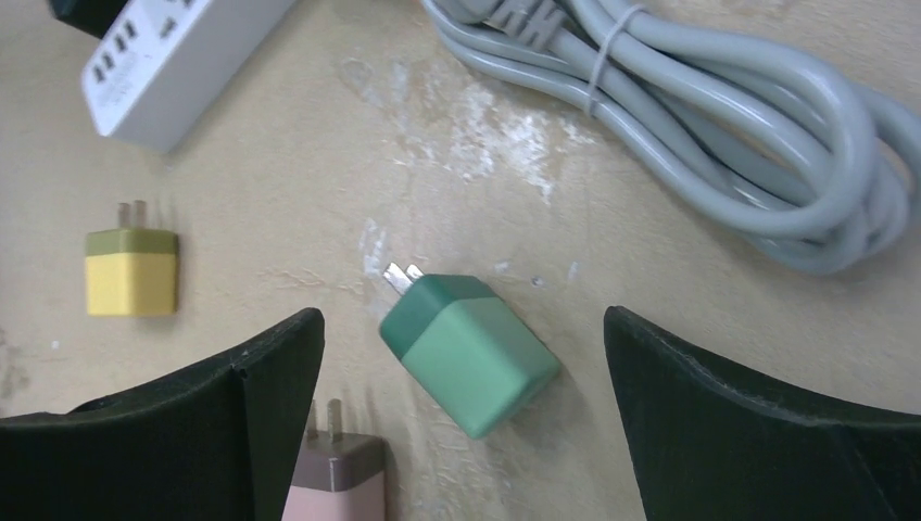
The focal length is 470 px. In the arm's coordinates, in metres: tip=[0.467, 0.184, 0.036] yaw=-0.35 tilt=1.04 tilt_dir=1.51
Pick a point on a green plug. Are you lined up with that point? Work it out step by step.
Green plug: at (469, 353)
Going straight down, the gripper lands at: (464, 316)
Error right in the image ≈ 0.010 m
Error up in the image ≈ -0.009 m
Image right, in the arm's axes = (cos(yaw), sin(yaw)) = (cos(-0.35), sin(-0.35)) = (0.939, -0.343)
Image up, in the arm's axes = (-sin(yaw), cos(yaw)) = (0.343, 0.939)
Move = error right · image right + error up · image up = 0.010 · (0.939, -0.343) + (-0.009) · (0.343, 0.939) = (0.006, -0.012) m
New position = tip + move = (0.467, 0.184) + (0.006, -0.012) = (0.473, 0.172) m
Length of the move = √(0.006² + (-0.012)²) = 0.013 m
Lined up (within 0.02 m)? 0.013 < 0.02, so yes
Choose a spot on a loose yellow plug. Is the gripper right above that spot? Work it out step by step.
Loose yellow plug: at (131, 270)
Going straight down, the gripper lands at: (464, 316)
Error right in the image ≈ -0.184 m
Error up in the image ≈ 0.020 m
Image right, in the arm's axes = (cos(yaw), sin(yaw)) = (cos(-0.35), sin(-0.35)) = (0.939, -0.343)
Image up, in the arm's axes = (-sin(yaw), cos(yaw)) = (0.343, 0.939)
Move = error right · image right + error up · image up = -0.184 · (0.939, -0.343) + 0.020 · (0.343, 0.939) = (-0.166, 0.082) m
New position = tip + move = (0.467, 0.184) + (-0.166, 0.082) = (0.301, 0.266) m
Length of the move = √((-0.166)² + 0.082²) = 0.185 m
Lined up (within 0.02 m)? 0.185 ≥ 0.02, so no
